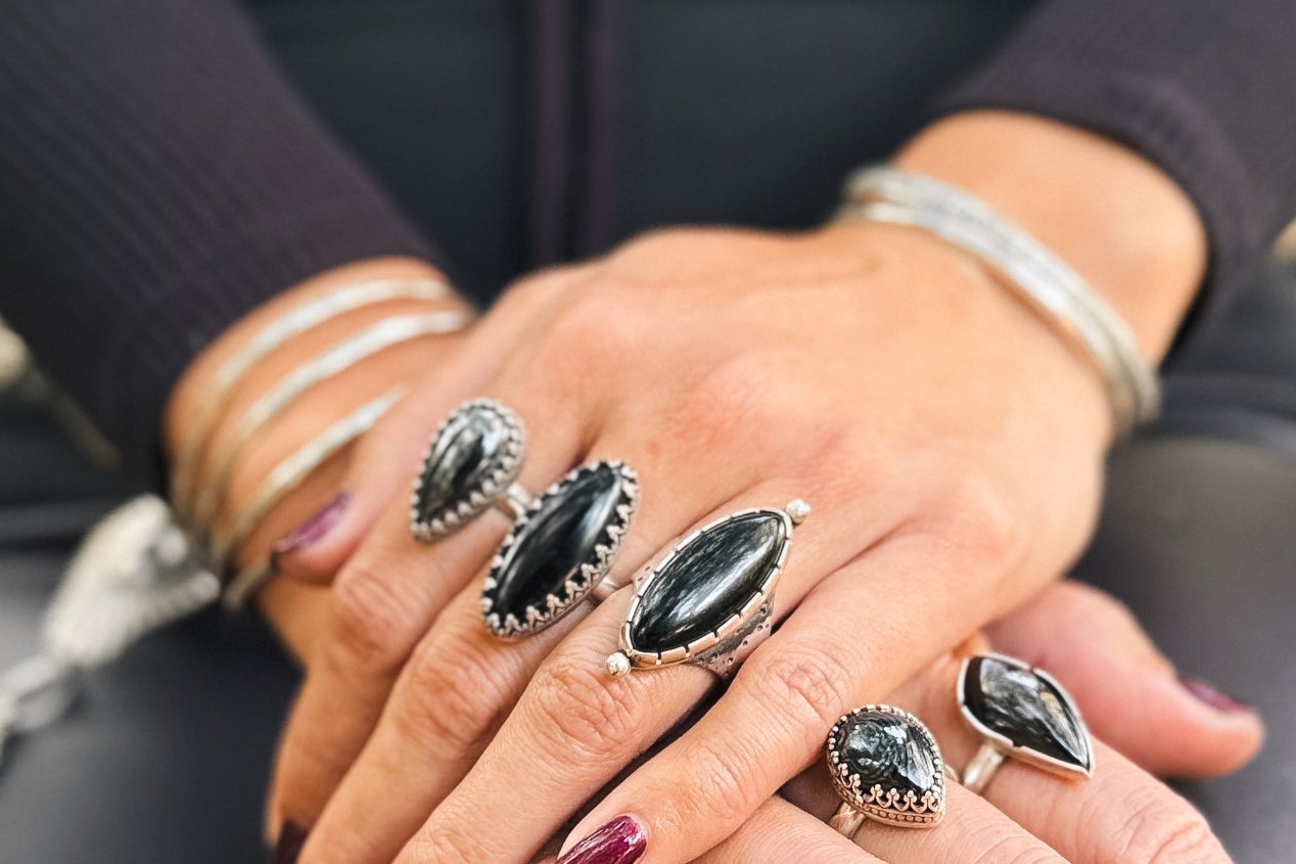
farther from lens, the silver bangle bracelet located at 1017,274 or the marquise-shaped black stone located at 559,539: the silver bangle bracelet
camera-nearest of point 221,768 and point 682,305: point 682,305
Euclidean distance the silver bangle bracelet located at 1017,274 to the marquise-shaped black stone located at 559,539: 10.4 cm
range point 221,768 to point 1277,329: 24.8 cm
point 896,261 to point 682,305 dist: 4.3 cm
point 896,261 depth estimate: 30.7 cm
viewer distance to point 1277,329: 40.2 cm
